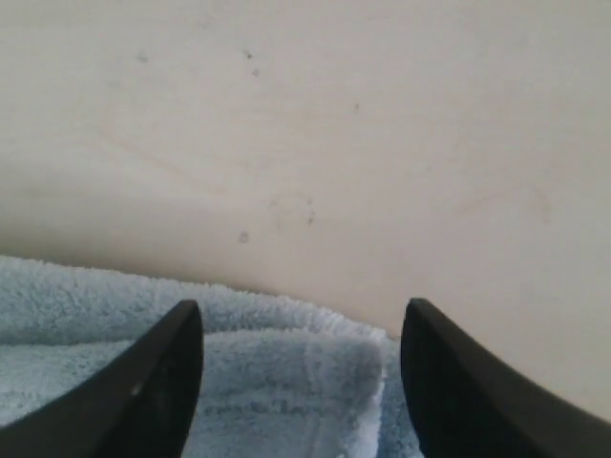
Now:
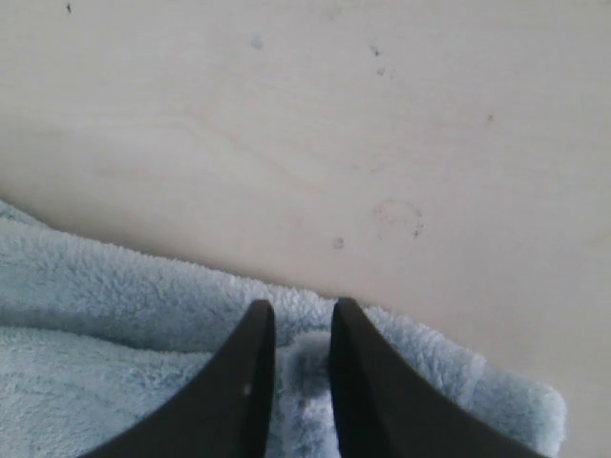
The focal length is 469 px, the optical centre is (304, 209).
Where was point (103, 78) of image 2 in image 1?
[10, 106]
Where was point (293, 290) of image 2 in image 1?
[205, 285]
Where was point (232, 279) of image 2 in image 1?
[144, 280]
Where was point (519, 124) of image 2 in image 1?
[383, 109]
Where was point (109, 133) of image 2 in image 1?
[23, 157]
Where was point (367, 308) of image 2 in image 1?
[275, 297]
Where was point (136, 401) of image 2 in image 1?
hidden
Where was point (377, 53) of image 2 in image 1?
[250, 56]
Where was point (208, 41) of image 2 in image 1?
[99, 60]
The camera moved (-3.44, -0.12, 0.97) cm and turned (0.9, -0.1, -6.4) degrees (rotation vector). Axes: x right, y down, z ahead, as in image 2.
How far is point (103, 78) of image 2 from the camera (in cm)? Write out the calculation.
Same point in image 1: (10, 106)
Lens distortion: small
With the camera's turn undone = (10, 106) rotated by (-0.9, 0.1, 6.4) degrees = (25, 82)
Disparity in x = 25 - 103 = -78 px
Pixels from centre = 25 - 304 = -279 px
Depth = (focal length * move right - pixels from centre * move ahead) / disparity = (469 * (-3.44) - (-279) * 0.97) / (-78) = (-1613.36 - (-270.63)) / (-78) = -1342.73 / (-78) = 17.2 cm
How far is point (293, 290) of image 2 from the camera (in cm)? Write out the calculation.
Same point in image 1: (205, 285)
Lens distortion: small
With the camera's turn undone = (205, 285) rotated by (-0.9, 0.1, 6.4) degrees = (197, 281)
Disparity in x = 197 - 293 = -96 px
Pixels from centre = 197 - 304 = -107 px
Depth = (focal length * move right - pixels from centre * move ahead) / disparity = (469 * (-3.44) - (-107) * 0.97) / (-96) = (-1613.36 - (-103.79)) / (-96) = -1509.57 / (-96) = 15.7 cm
